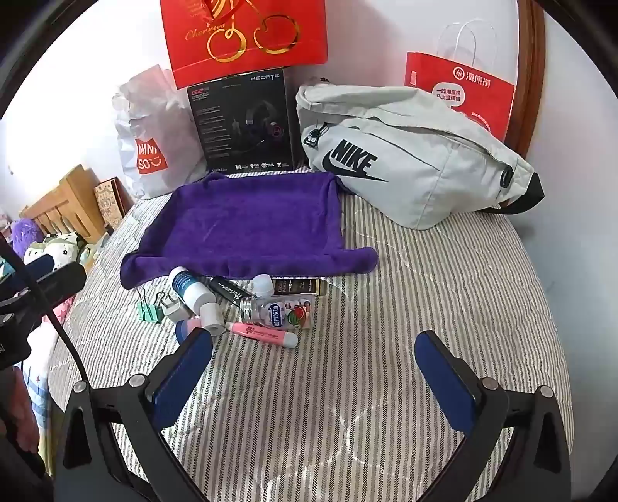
Check whether pixel [261, 85] lies at a greater depth than pixel [349, 431]. (Y/N)
Y.
Pixel [197, 355] or pixel [205, 396], farther from camera?
Pixel [205, 396].
Depth reading at pixel [428, 117] (cm)?
25.8 cm.
depth from camera for pixel [321, 399]
Give it in cm.
21.0 cm.
i need the depth for pixel [476, 109]
Give it in cm.
31.4 cm.
Find the distance between pixel [321, 399] and pixel [197, 355]. Give it in cm.
16.4 cm.
